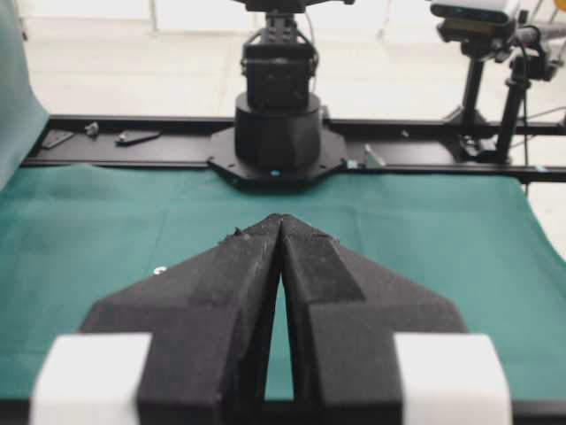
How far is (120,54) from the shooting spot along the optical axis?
9.993 ft

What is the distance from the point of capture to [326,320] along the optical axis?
0.06 metres

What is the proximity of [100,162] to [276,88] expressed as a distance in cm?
24.4

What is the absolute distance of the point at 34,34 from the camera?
3174 millimetres

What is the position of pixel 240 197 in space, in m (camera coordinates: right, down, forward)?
(-0.038, -0.013, 0.667)

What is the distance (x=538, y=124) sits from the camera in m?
0.90

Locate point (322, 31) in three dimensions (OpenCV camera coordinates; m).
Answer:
(0.299, -1.073, 3.402)

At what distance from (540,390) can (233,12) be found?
310.2 cm

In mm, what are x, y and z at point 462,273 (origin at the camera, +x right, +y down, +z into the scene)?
(194, 66, 574)

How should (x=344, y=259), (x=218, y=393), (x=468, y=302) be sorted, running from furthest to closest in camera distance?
1. (x=468, y=302)
2. (x=344, y=259)
3. (x=218, y=393)

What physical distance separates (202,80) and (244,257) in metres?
2.81

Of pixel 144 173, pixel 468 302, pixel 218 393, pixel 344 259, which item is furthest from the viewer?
pixel 144 173

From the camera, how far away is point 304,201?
2.191 feet

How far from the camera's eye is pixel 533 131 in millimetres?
891

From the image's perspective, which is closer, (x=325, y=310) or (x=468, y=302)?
(x=325, y=310)

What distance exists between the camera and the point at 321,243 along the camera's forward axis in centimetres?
9.4

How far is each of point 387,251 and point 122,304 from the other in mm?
551

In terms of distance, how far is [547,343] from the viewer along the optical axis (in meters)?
0.51

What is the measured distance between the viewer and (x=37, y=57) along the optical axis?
2.93 meters

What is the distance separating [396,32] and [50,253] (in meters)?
3.32

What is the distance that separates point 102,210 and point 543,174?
0.58m

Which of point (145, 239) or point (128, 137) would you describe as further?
point (128, 137)

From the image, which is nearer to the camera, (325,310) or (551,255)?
(325,310)
